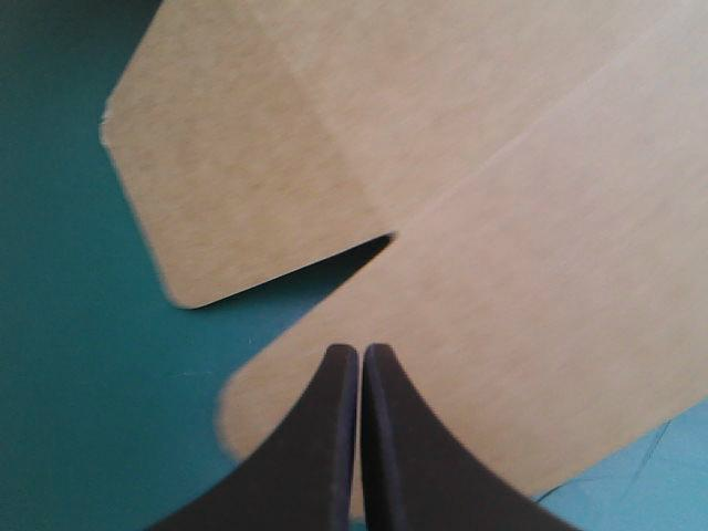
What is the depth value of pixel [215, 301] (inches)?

9.2 inches

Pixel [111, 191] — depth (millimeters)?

256 millimeters

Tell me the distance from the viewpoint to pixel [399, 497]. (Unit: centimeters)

6.6 centimeters

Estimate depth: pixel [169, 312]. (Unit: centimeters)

23.2 centimeters

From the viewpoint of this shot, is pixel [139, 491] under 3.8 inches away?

no

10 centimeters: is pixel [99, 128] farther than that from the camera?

yes

